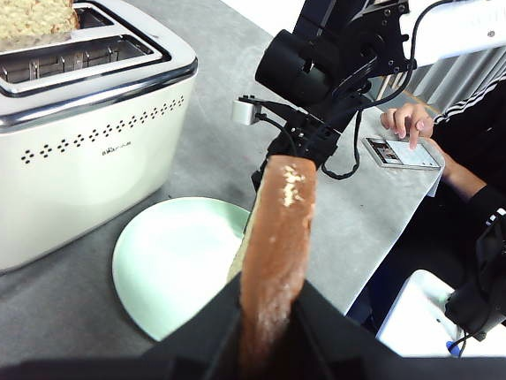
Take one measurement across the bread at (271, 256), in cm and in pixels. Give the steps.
Physical size ≈ 6.4 cm
Opposite edges: (248, 377), (291, 157)
Size in pixels = √((291 − 248)² + (377 − 157)²) = 224 px
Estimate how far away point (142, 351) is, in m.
0.363
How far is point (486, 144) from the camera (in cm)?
96.8
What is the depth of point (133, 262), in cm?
40.8
